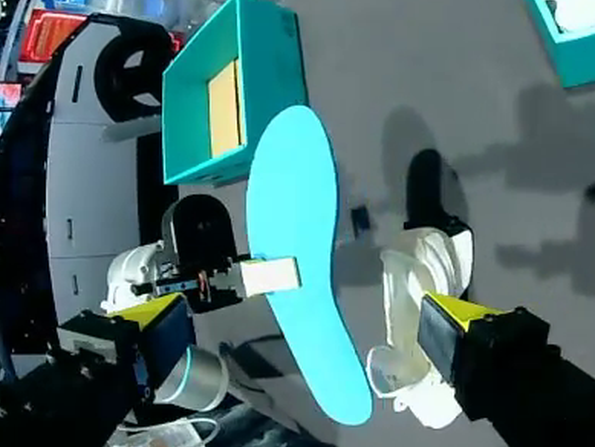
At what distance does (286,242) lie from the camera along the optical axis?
232 mm

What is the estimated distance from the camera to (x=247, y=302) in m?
0.75

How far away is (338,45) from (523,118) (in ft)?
1.08

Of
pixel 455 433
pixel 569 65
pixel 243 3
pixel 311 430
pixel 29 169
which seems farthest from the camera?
pixel 29 169

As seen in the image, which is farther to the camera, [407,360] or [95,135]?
[95,135]

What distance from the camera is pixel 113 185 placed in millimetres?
2336

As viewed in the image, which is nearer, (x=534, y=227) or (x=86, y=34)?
(x=534, y=227)

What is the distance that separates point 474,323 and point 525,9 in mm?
403

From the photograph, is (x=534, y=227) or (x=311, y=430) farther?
(x=311, y=430)

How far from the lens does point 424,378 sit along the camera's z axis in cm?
31.5

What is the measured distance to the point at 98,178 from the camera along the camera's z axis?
2.24 metres

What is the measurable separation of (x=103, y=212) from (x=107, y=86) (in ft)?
3.52

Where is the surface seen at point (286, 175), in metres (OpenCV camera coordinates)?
(-0.008, -0.036, 0.237)

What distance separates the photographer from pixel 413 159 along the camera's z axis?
41.4 centimetres

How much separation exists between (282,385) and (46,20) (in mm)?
7492

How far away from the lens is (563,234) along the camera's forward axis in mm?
273

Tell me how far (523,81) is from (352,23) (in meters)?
0.30

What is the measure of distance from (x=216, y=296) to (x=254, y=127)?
282 millimetres

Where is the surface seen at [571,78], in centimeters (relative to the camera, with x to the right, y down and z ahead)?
(28.2, -13.6, 21.8)

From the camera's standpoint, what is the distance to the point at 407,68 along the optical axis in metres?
0.40

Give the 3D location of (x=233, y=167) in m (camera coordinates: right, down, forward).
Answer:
(-0.123, -0.105, 0.603)

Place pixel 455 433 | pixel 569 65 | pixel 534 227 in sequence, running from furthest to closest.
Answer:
pixel 455 433 > pixel 534 227 > pixel 569 65

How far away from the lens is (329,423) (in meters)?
0.58
